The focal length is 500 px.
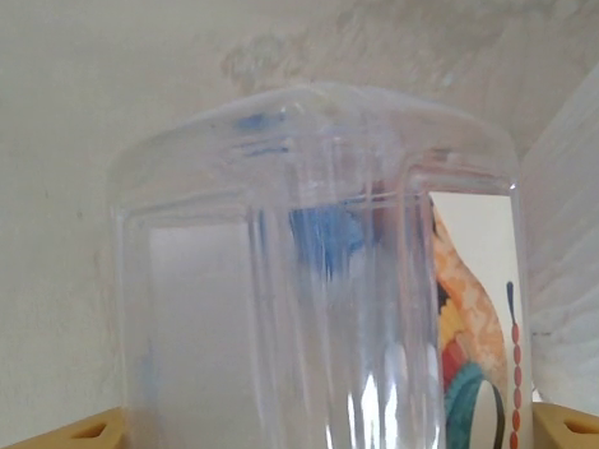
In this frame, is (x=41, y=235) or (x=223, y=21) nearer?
(x=41, y=235)

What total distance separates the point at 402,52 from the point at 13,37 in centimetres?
28.5

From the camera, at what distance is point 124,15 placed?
1.261 feet

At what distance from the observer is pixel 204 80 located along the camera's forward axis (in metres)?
0.37

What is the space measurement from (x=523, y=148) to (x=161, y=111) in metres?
0.27

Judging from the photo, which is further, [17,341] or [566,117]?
[17,341]

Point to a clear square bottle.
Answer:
(314, 328)

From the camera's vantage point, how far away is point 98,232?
0.31 meters

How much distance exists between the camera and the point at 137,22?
38.3 centimetres

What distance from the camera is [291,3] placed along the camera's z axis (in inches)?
16.25

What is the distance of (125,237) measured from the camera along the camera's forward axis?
305 mm

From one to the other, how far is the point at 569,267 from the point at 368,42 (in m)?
0.25

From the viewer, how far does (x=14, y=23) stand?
368 mm

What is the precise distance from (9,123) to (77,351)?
0.16 metres

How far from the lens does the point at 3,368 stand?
10.53 inches

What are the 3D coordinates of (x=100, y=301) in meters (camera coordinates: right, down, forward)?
(-0.113, 0.044, 0.288)

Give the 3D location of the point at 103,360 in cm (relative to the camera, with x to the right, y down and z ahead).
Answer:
(-10.7, 7.4, 27.5)

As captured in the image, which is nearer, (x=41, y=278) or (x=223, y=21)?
(x=41, y=278)
